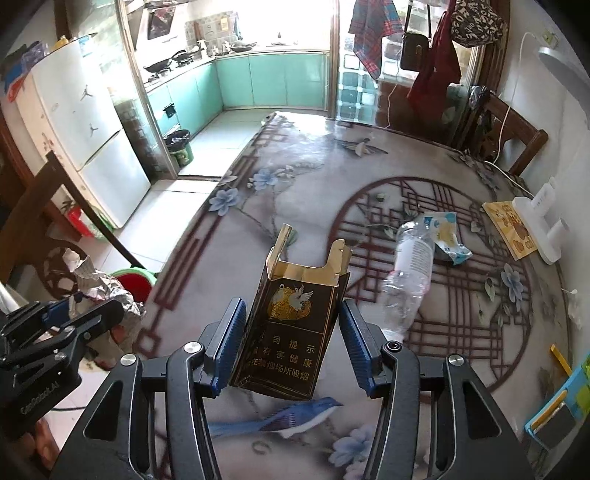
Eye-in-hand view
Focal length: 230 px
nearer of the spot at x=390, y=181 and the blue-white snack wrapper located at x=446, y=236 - the blue-white snack wrapper located at x=446, y=236
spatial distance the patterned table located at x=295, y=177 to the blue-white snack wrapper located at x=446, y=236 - 295 millimetres
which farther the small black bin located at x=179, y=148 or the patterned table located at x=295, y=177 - the small black bin
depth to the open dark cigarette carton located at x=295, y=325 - 107 millimetres
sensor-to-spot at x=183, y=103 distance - 1734 millimetres
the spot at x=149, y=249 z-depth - 1272 millimetres
